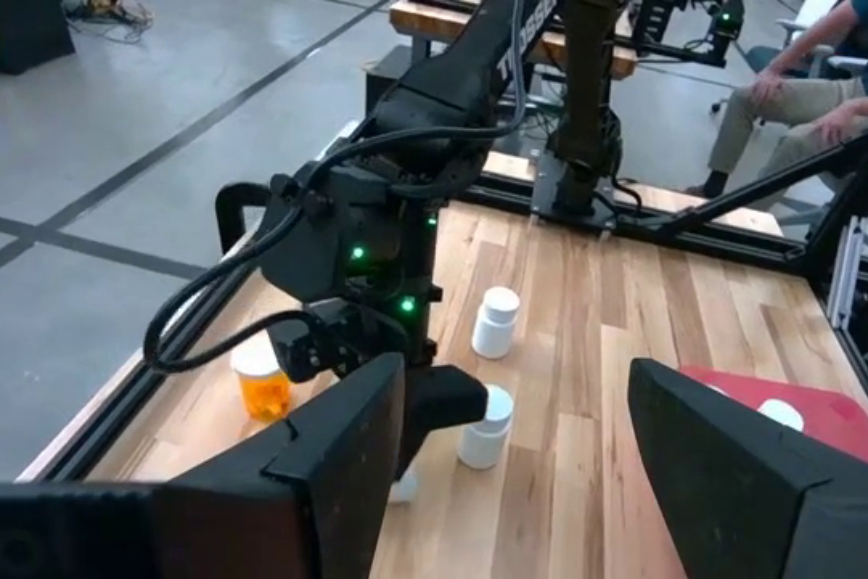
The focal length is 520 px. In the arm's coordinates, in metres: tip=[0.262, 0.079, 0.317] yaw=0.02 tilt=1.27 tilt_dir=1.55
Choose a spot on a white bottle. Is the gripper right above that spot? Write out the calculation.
White bottle: at (500, 304)
Where the gripper would land: below the picture
Gap right in the picture ~ 0.041 m
Gap up in the picture ~ 0.329 m
Picture right, in the arm's axes = (cos(yaw), sin(yaw)) = (cos(0.02), sin(0.02)) = (1.000, 0.020)
Picture up, in the arm's axes = (-sin(yaw), cos(yaw)) = (-0.020, 1.000)
Move = gap right * picture right + gap up * picture up = 0.041 * (1.000, 0.020) + 0.329 * (-0.020, 1.000) = (0.034, 0.330) m
New position = tip + move = (0.262, 0.079) + (0.034, 0.330) = (0.296, 0.409) m
Length of the move = sqrt(0.034**2 + 0.330**2) = 0.332 m
Lined up (within 0.02 m)? 0.332 >= 0.02, so no
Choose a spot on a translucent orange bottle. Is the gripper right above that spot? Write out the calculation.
Translucent orange bottle: at (266, 383)
Where the gripper would land: below the picture
Gap right in the picture ~ -0.155 m
Gap up in the picture ~ 0.218 m
Picture right, in the arm's axes = (cos(yaw), sin(yaw)) = (cos(0.02), sin(0.02)) = (1.000, 0.020)
Picture up, in the arm's axes = (-sin(yaw), cos(yaw)) = (-0.020, 1.000)
Move = gap right * picture right + gap up * picture up = -0.155 * (1.000, 0.020) + 0.218 * (-0.020, 1.000) = (-0.159, 0.215) m
New position = tip + move = (0.262, 0.079) + (-0.159, 0.215) = (0.103, 0.294) m
Length of the move = sqrt((-0.159)**2 + 0.215**2) = 0.267 m
Lined up (within 0.02 m)? 0.267 >= 0.02, so no
